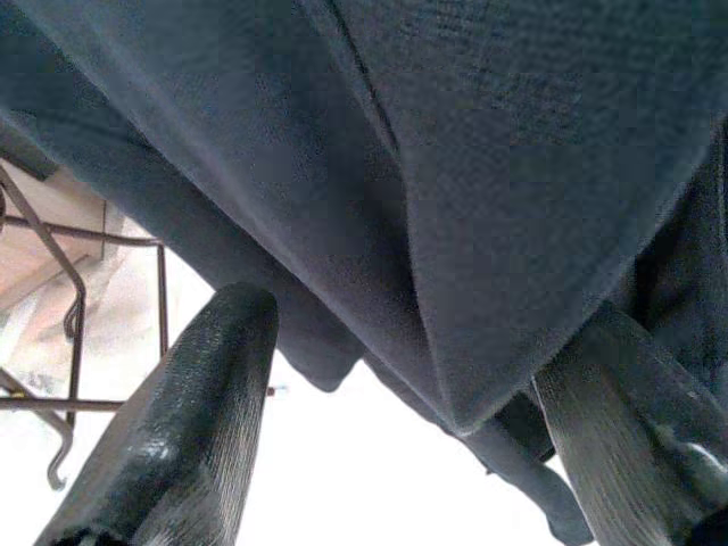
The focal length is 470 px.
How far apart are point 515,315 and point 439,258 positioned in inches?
0.55

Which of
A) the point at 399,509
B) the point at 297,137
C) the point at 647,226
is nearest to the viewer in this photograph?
the point at 647,226

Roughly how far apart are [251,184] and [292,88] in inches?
0.87

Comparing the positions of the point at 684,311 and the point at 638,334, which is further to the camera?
the point at 684,311

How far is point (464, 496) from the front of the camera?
68.8 cm

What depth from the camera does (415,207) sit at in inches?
2.76

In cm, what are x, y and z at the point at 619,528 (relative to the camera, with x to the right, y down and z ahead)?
(3.7, 3.6, 6.6)

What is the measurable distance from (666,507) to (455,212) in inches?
1.83

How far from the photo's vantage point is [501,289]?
6.7 centimetres

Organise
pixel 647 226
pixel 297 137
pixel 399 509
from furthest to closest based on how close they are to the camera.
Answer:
pixel 399 509 > pixel 297 137 > pixel 647 226

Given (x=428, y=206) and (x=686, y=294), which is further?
(x=686, y=294)

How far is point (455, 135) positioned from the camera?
0.061m

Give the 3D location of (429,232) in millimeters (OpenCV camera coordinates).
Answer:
(10, -7, 70)

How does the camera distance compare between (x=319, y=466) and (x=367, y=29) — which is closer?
(x=367, y=29)

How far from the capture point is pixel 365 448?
0.776m

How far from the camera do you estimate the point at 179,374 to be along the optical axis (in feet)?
0.210

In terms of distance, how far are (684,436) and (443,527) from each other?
71.7 centimetres

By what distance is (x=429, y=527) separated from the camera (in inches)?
27.08

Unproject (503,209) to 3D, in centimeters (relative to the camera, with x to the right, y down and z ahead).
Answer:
(1.9, -1.0, 6.2)

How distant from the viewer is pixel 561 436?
0.082 metres

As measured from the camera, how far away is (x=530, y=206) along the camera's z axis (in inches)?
2.37

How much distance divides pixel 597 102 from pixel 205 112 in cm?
6.8
